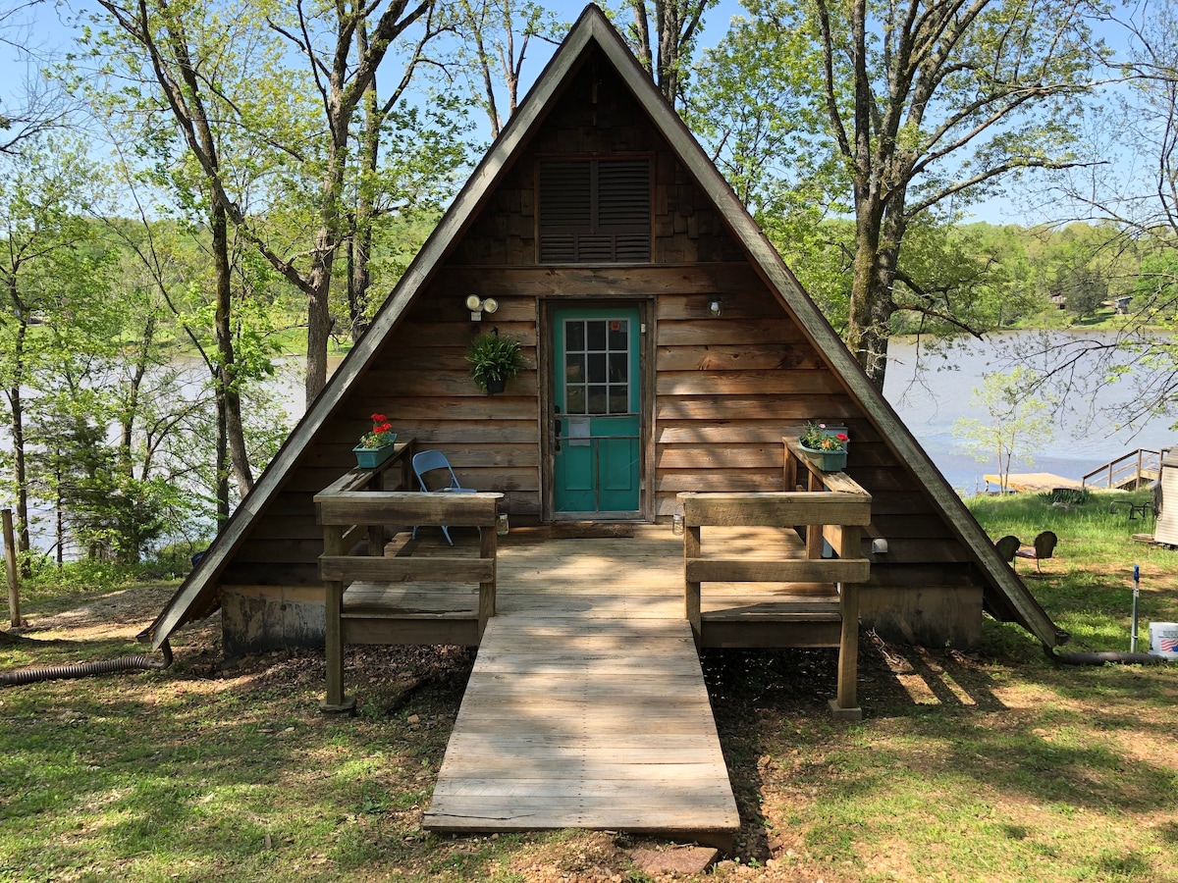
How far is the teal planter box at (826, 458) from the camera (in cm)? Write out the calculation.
Edge pixels: (799, 451), (847, 454)
Physical size ≈ 36.5 cm
Size in the image = √((847 − 799)² + (454 − 451)²) = 48 px
Focal length ≈ 860 px
Depth = focal length × physical size ÷ size in the image = 860 × 36.5 ÷ 48 = 654.0 cm
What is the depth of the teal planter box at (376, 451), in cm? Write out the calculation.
Edge pixels: (352, 450), (396, 436)
Physical size ≈ 35.7 cm
Size in the image = √((396 − 352)² + (450 − 436)²) = 46 px
Depth = focal length × physical size ÷ size in the image = 860 × 35.7 ÷ 46 = 667.4 cm
